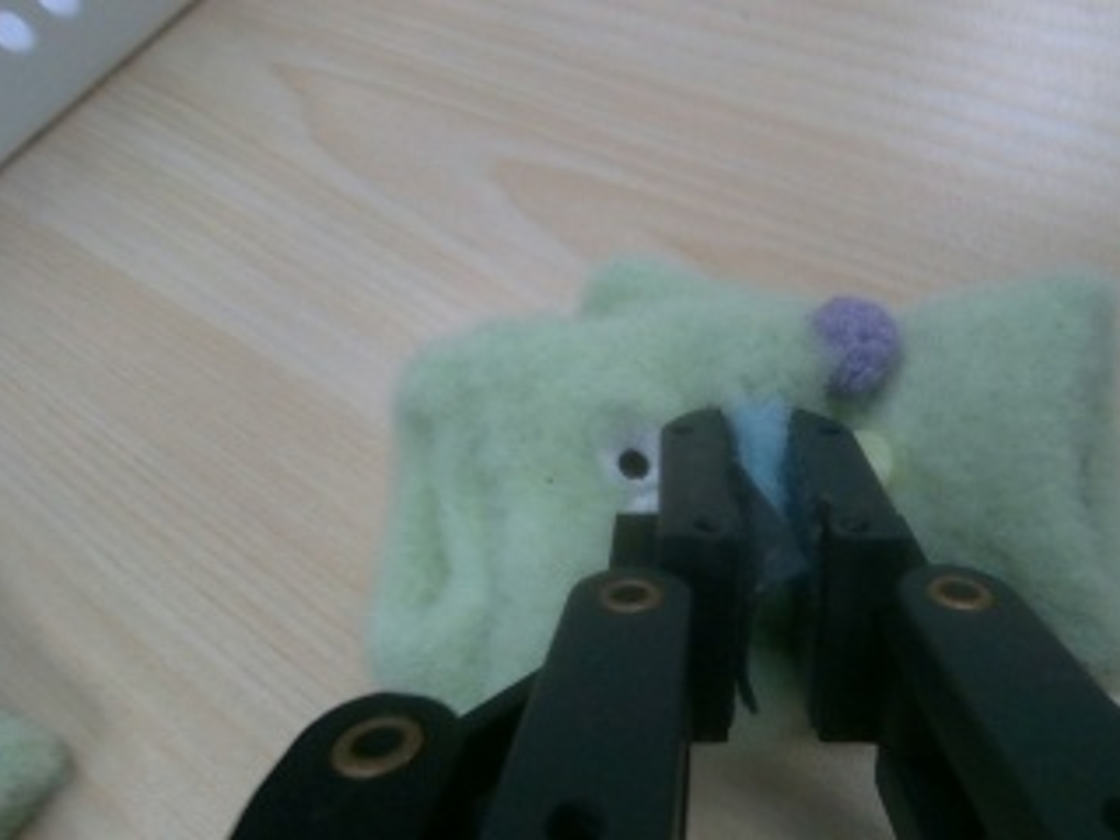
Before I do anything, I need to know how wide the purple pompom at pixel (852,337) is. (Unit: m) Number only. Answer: 0.012
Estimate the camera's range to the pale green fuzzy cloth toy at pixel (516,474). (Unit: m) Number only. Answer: 0.117
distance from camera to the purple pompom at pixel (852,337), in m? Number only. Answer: 0.107
